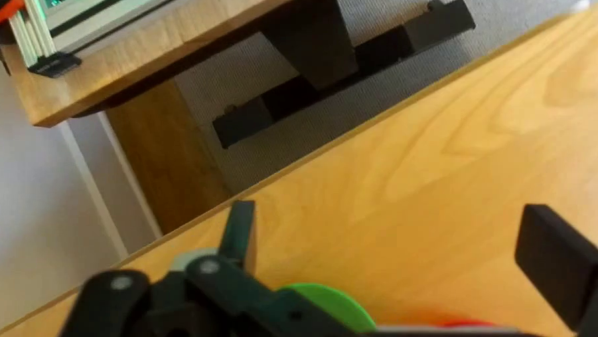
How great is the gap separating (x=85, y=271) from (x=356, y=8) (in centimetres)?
85.0

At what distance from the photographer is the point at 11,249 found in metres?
0.866

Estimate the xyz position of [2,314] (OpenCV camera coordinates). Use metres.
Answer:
(-0.486, 0.239, 0.795)

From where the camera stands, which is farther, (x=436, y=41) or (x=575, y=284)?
(x=436, y=41)

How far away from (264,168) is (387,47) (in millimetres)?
422

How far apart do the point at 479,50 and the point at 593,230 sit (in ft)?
2.667

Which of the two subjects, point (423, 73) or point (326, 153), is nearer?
point (326, 153)

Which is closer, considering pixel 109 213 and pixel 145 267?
pixel 145 267

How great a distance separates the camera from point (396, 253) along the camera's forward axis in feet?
1.385

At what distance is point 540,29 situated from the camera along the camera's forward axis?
0.398m

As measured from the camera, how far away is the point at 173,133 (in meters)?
1.300

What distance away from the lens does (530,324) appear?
399mm

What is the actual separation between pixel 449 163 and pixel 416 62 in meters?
0.786

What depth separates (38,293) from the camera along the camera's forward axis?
0.875 meters

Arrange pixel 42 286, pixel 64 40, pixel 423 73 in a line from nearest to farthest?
pixel 64 40 → pixel 42 286 → pixel 423 73

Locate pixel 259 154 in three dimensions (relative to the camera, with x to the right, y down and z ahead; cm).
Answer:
(-10.2, -3.5, 123.8)

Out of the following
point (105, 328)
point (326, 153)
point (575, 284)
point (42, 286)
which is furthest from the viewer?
point (42, 286)

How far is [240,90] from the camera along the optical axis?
125.2 cm

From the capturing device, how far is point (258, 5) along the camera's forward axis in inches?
18.81

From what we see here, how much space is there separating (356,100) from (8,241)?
785 mm

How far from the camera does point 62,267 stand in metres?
0.950

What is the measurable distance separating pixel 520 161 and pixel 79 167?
1.017 metres

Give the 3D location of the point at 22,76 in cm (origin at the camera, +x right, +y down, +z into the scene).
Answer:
(-30.0, -9.9, 52.5)
